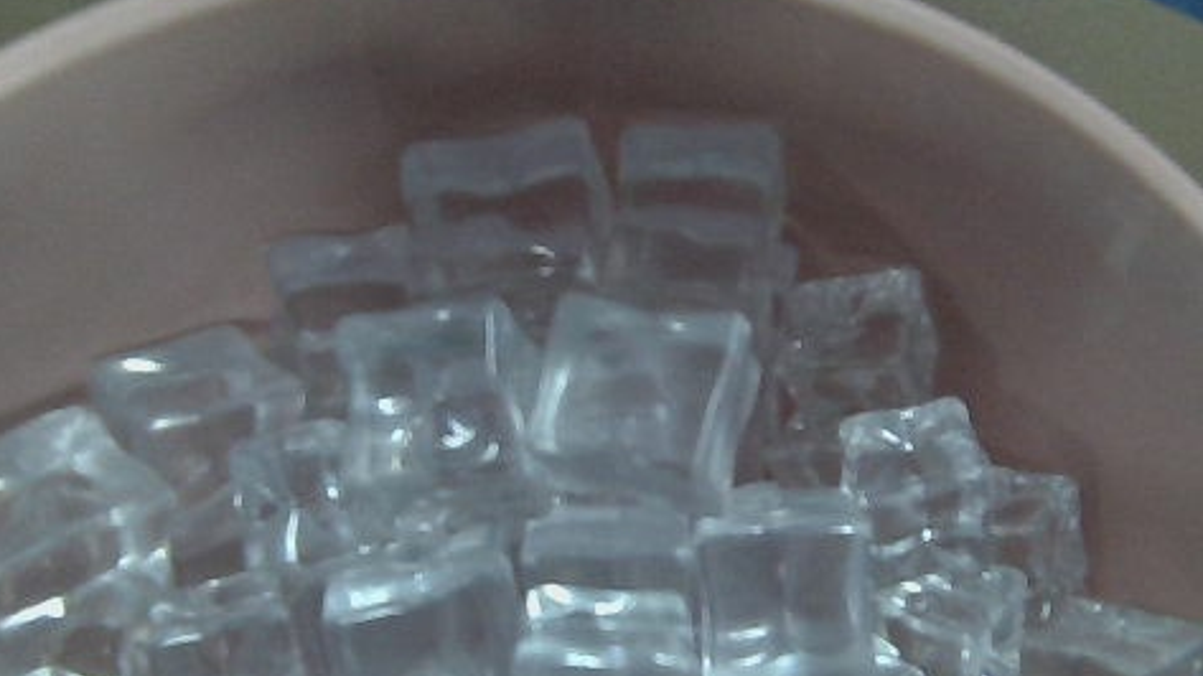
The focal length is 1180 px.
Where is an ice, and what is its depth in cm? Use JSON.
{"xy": [644, 400], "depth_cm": 14.4}
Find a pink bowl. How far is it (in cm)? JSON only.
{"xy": [75, 202], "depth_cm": 12.4}
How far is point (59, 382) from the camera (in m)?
0.151
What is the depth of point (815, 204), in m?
0.153
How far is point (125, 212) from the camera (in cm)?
13.2
